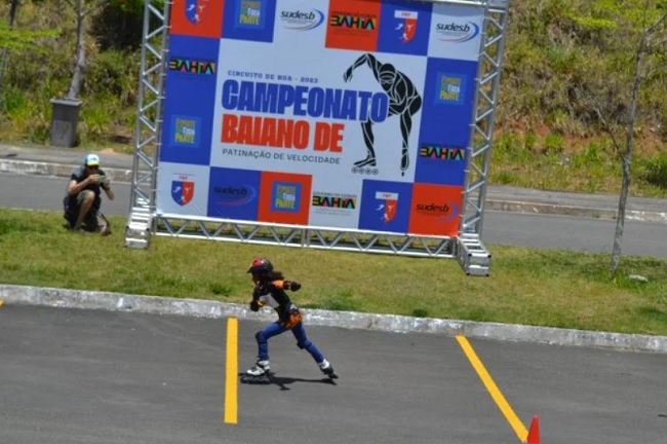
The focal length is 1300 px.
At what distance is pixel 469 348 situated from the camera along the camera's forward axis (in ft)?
44.2

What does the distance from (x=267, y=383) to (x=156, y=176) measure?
21.3ft

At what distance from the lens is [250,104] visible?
17.3 m

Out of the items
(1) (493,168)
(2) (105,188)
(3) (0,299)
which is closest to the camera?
(3) (0,299)

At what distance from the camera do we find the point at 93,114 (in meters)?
28.1

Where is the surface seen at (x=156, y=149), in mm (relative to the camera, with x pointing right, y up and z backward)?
(-2356, 963, -17266)

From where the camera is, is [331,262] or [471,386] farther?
[331,262]

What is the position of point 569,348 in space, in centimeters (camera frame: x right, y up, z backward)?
(252, -136, -1388)

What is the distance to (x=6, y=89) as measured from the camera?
93.8 ft

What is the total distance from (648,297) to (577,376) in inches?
136

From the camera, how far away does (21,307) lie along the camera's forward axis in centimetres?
1355

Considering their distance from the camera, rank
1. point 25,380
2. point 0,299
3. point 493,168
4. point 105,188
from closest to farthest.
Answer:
point 25,380
point 0,299
point 105,188
point 493,168

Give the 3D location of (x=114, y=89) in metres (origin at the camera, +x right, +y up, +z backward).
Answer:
(-4.98, 3.00, -29.47)

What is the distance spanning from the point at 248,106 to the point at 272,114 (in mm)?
332

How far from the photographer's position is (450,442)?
10.2m

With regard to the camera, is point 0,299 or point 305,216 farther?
point 305,216

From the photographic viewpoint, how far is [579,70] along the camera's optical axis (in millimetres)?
30500

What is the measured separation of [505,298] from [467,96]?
3.29m

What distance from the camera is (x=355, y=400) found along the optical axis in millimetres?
11289

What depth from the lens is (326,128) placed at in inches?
685

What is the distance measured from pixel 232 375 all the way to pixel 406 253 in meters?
6.34

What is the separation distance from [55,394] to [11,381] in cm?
48

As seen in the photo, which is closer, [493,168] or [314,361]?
[314,361]
